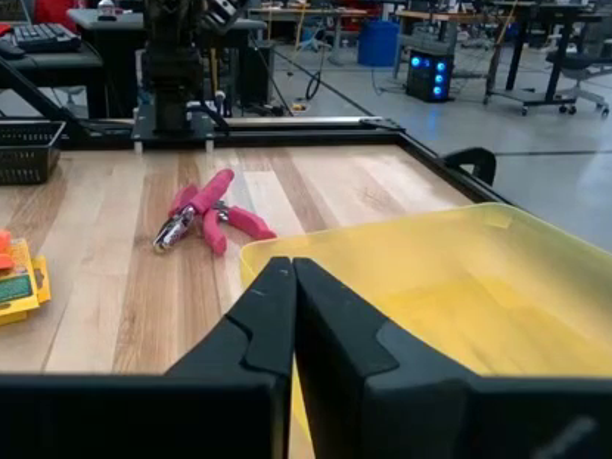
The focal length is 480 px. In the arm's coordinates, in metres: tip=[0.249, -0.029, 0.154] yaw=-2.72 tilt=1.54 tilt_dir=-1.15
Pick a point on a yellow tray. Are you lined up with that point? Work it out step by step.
Yellow tray: at (394, 264)
Going straight down, the gripper lands: below the image
Gap right in the image ≈ 0.116 m
Gap up in the image ≈ 0.247 m
Image right, in the arm's axes = (cos(yaw), sin(yaw)) = (cos(-2.72), sin(-2.72)) = (-0.912, -0.409)
Image up, in the arm's axes = (-sin(yaw), cos(yaw)) = (0.409, -0.912)
Move = gap right · image right + gap up · image up = 0.116 · (-0.912, -0.409) + 0.247 · (0.409, -0.912) = (-0.005, -0.273) m
Goal = tip + move = (0.249, -0.029) + (-0.005, -0.273) = (0.244, -0.302) m
Length of the move = √((-0.005)² + (-0.273)²) = 0.273 m
Lined up (within 0.02 m)? 0.273 ≥ 0.02, so no
